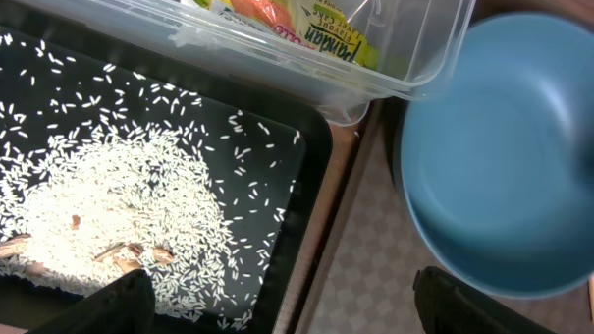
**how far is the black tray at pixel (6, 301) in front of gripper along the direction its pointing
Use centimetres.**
About 8.4 cm along the axis.

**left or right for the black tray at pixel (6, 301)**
Confirmed: left.

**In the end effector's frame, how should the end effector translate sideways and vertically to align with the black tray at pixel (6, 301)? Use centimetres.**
Move 18.9 cm to the left and 10.2 cm down.

